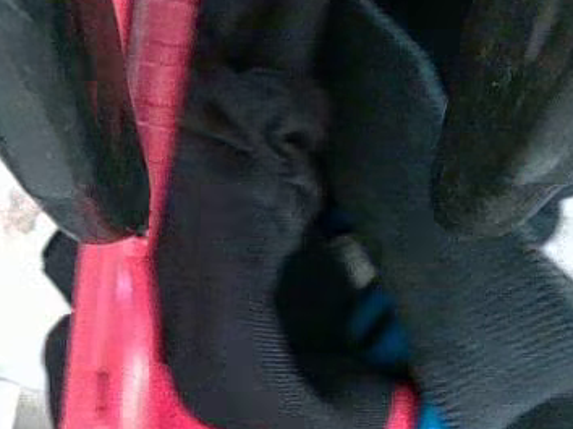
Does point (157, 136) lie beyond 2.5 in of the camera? yes
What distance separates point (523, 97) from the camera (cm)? 7.3 cm
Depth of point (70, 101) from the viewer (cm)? 6.3 cm
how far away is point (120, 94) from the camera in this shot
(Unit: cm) 7.4 cm
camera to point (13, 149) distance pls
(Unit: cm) 6.7 cm
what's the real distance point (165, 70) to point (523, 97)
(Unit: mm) 57 mm
